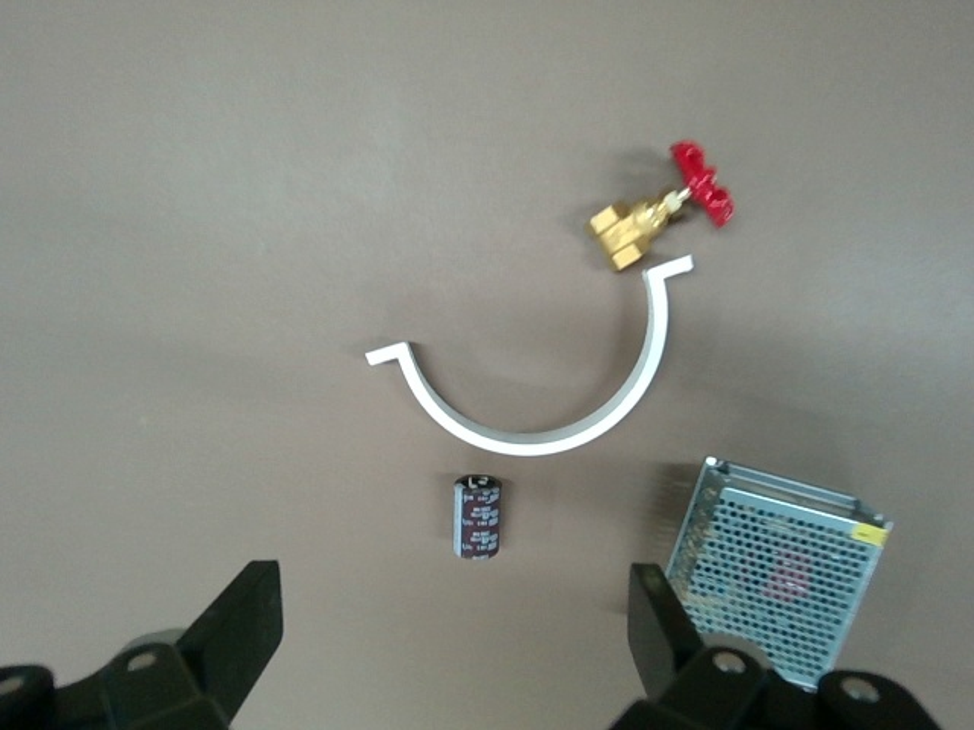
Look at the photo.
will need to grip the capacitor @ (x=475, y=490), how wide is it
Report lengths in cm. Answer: Somewhere near 2.7 centimeters.
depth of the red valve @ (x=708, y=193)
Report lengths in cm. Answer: Its depth is about 31.1 centimeters.
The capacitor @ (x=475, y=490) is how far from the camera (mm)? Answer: It's about 363 millimeters away.
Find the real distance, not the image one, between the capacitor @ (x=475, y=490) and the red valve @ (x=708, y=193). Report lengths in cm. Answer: Looks like 21.5 centimeters.
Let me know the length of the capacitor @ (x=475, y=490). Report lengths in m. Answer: Looks like 0.052 meters.
